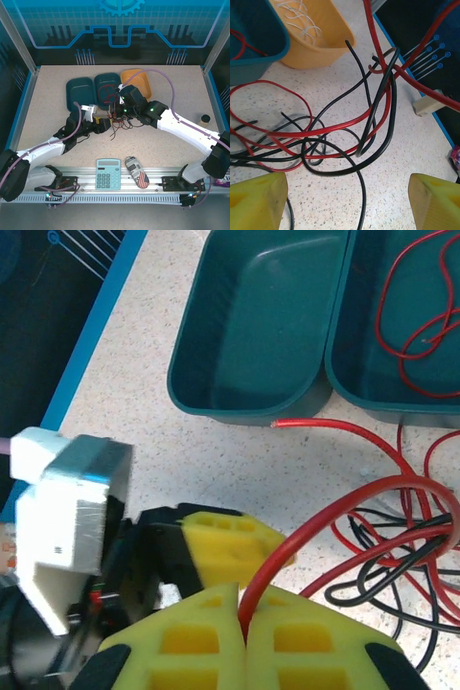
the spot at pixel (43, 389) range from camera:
61.7 cm
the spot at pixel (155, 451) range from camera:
45.5 cm
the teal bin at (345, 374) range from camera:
31.3 cm
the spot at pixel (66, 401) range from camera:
59.8 cm
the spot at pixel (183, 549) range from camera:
20.6 cm
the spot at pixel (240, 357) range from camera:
42.1 cm
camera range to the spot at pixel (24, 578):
14.3 cm
